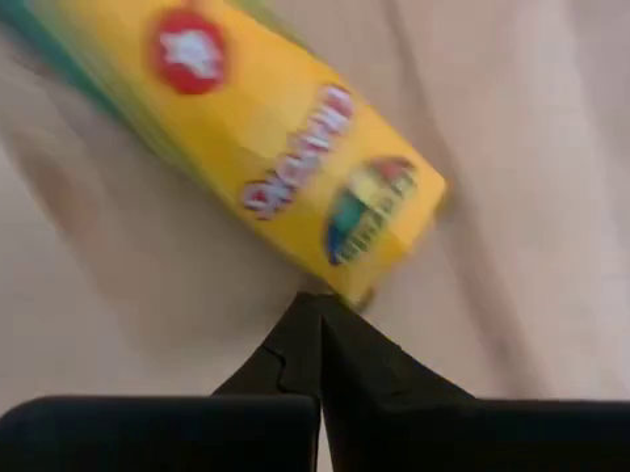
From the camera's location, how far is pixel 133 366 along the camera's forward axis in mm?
94

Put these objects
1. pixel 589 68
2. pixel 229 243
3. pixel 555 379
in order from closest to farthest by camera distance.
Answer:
pixel 229 243 < pixel 589 68 < pixel 555 379

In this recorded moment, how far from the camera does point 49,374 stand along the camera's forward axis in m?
0.088

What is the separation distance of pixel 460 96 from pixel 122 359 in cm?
10.3

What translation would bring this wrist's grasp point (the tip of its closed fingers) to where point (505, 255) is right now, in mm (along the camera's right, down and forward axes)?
(52, -14, 15)

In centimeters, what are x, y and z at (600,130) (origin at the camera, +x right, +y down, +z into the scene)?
(8.1, -3.0, 12.7)

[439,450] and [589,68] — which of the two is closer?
[439,450]

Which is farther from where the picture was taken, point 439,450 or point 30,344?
point 30,344

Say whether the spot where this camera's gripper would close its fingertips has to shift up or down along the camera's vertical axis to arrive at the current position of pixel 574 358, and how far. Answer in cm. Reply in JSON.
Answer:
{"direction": "down", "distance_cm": 2.1}

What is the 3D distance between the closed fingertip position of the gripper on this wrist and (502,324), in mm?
57

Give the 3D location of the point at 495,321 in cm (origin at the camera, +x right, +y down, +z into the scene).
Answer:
(5.3, 2.5, 12.8)

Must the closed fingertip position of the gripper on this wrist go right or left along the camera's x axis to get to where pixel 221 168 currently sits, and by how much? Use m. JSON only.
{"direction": "left", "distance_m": 0.021}

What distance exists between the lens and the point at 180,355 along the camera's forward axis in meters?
0.097

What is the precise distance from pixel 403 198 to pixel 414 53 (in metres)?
0.037

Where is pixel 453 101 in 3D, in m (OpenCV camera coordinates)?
(0.034, -0.034, 0.109)

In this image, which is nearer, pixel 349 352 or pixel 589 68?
pixel 349 352

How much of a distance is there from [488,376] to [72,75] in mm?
135

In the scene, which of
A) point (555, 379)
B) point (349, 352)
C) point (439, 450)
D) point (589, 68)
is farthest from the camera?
point (555, 379)

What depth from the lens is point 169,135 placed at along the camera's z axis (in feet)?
0.268

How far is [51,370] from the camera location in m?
0.088

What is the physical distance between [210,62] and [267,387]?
0.059 meters

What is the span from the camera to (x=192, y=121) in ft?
0.265

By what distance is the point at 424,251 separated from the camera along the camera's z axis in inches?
4.49

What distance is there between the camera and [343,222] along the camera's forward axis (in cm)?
9.0

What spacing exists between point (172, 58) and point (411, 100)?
5.7cm

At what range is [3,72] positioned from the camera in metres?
0.075

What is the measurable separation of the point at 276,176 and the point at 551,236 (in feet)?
0.293
